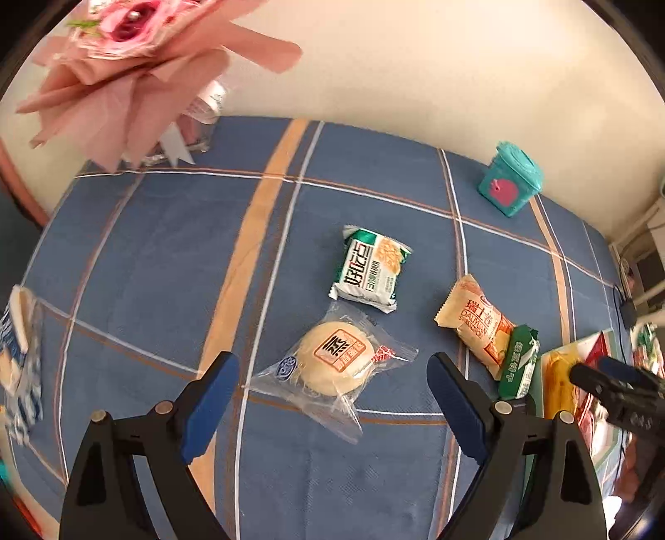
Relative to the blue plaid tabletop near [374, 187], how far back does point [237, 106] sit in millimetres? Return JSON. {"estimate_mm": 53}
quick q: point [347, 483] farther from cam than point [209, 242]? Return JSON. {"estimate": false}
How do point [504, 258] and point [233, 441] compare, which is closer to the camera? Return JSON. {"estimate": "point [233, 441]"}
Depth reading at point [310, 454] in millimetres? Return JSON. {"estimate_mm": 171}
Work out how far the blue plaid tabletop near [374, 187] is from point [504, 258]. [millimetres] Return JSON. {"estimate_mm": 190}
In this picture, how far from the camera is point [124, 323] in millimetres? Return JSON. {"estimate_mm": 187}
